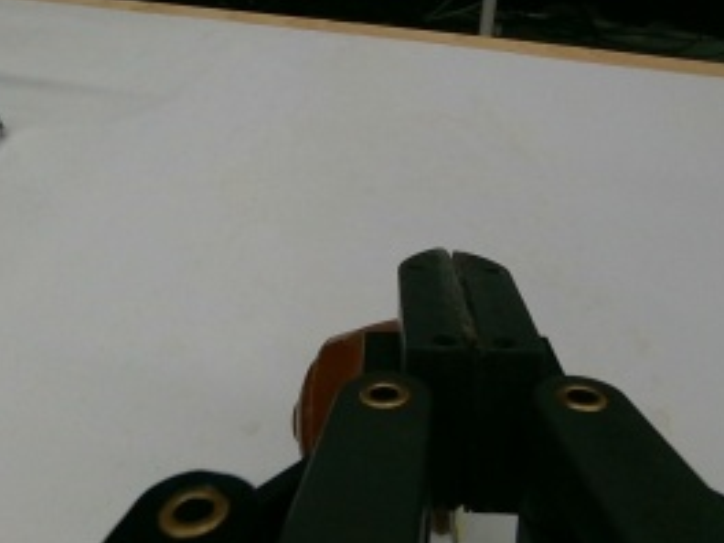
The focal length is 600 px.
Prompt: Kindly provide the distance between point (234,267) and point (31,418). I need it in metres.
Response: 0.083

Prompt: What is the depth value of point (234,267) in metres?
Response: 0.232

Prompt: Between point (31,418) and point (80,300), which is at greater depth?
Response: point (80,300)

